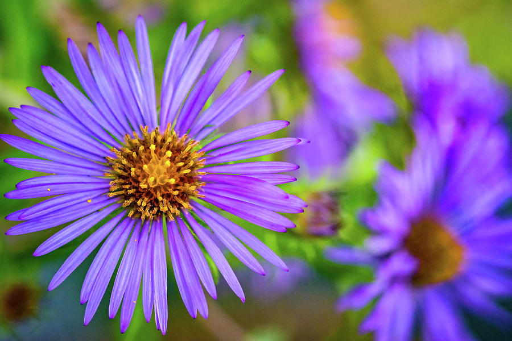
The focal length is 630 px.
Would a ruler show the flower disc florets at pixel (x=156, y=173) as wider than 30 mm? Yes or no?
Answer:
no
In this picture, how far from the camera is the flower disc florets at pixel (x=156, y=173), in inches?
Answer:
about 3.0 in
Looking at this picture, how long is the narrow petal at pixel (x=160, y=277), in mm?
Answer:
about 12 mm
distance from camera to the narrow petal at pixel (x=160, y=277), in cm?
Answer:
about 6.8 cm
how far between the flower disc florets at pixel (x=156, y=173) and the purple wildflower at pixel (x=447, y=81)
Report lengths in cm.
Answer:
about 5.2 cm
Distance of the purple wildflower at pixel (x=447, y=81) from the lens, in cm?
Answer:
about 10.2 cm
